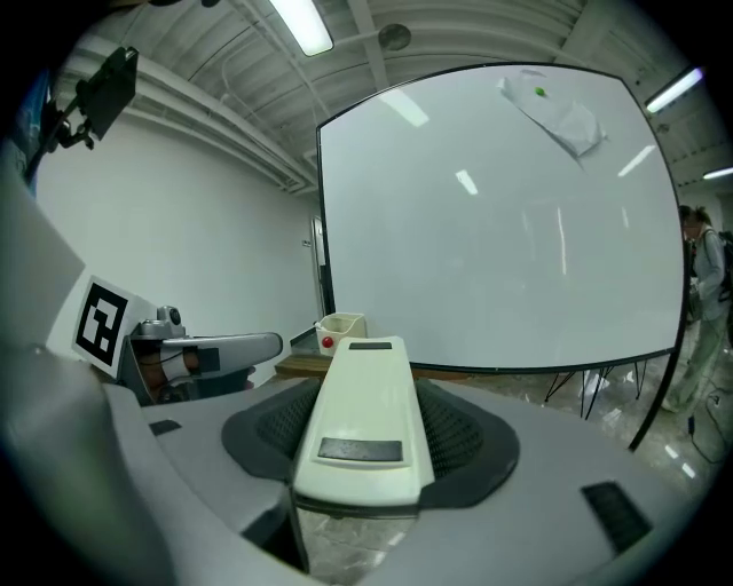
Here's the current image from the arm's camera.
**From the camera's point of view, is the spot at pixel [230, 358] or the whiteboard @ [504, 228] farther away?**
the whiteboard @ [504, 228]

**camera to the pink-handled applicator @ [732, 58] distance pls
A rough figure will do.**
no pink-handled applicator in view

